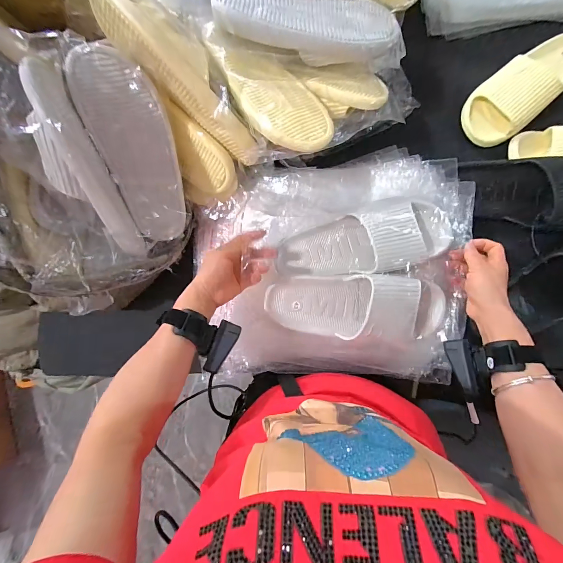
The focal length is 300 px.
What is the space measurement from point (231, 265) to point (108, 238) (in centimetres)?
17.2

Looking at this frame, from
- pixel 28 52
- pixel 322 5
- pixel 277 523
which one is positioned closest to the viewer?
pixel 277 523

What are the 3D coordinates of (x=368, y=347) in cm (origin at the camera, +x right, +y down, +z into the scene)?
(12.9, 9.9, 45.1)

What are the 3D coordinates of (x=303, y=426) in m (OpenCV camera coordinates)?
(0.019, 0.121, 0.252)

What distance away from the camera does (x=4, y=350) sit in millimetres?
785

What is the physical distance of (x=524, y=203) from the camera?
0.485 m

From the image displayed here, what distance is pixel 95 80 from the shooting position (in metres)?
0.385

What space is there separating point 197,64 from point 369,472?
46.4 cm

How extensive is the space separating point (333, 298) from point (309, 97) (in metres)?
0.297

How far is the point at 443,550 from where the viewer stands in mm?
154

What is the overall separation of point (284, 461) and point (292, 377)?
26.4cm

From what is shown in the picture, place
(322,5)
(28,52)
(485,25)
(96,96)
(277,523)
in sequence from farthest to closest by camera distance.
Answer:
(485,25) → (322,5) → (96,96) → (28,52) → (277,523)

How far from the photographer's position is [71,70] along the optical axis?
37.3 cm

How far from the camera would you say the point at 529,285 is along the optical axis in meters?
0.491

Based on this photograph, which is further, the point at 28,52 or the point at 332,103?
the point at 332,103

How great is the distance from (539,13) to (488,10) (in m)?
0.093

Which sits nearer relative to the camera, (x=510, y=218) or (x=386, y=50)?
(x=386, y=50)

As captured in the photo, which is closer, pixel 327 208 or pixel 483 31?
pixel 327 208

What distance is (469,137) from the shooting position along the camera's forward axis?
0.567 m

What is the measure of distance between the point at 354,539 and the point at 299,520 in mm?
29

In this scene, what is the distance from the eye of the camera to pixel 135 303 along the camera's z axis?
1.891ft

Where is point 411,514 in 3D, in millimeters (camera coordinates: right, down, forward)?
(71, 128, 166)

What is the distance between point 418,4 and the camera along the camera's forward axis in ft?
1.899
